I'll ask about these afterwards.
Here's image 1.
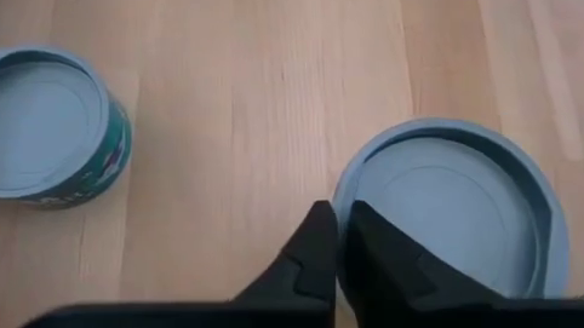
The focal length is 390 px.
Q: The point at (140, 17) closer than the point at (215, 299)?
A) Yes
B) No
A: B) No
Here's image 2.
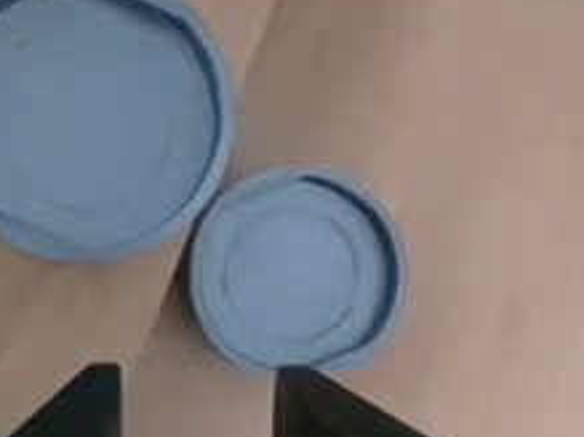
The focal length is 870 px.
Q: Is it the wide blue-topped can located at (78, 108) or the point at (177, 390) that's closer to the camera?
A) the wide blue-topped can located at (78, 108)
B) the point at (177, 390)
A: A) the wide blue-topped can located at (78, 108)
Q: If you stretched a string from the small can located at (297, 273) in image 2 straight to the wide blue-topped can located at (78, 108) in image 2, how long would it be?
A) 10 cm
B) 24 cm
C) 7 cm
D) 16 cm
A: A) 10 cm
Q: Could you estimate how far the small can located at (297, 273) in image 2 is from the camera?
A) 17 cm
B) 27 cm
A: B) 27 cm
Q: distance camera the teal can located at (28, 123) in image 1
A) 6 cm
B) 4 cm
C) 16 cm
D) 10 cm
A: C) 16 cm
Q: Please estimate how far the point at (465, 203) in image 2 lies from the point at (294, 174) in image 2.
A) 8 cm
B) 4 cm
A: A) 8 cm
